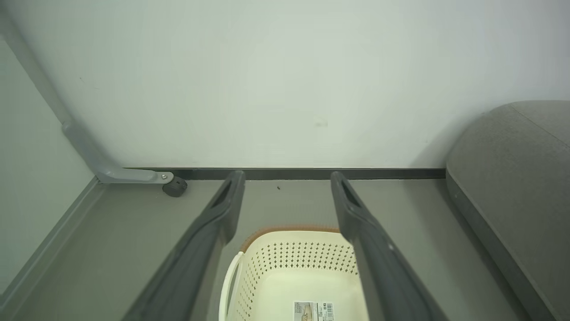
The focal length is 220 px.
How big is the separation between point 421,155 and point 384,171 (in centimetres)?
11.8

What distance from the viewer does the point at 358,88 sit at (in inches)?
20.16

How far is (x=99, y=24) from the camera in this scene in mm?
394

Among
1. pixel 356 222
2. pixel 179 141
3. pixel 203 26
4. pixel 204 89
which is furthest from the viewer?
pixel 179 141

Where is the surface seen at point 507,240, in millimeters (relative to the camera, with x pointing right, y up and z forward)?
(477, -151, 442)

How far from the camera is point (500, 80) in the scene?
507 millimetres

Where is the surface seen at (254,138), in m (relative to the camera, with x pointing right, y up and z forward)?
(-0.091, 0.089, 0.596)

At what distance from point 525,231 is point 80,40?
0.982m

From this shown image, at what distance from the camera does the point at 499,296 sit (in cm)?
47.9

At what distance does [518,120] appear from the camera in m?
0.445

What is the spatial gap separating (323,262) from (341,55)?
45.9cm

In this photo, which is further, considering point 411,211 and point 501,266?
point 411,211

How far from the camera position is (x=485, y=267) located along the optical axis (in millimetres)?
528

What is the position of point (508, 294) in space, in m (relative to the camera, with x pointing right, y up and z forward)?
(0.528, -0.296, 0.481)

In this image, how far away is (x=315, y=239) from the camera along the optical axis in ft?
1.425

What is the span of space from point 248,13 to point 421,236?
0.680 meters

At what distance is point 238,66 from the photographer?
1.530ft

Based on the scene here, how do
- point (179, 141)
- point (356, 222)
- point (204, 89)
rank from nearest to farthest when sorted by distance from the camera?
1. point (356, 222)
2. point (204, 89)
3. point (179, 141)

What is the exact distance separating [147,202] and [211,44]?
18.46 inches

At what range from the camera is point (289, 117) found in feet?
1.832

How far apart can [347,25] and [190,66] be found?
337 mm

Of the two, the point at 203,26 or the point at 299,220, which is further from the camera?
the point at 299,220
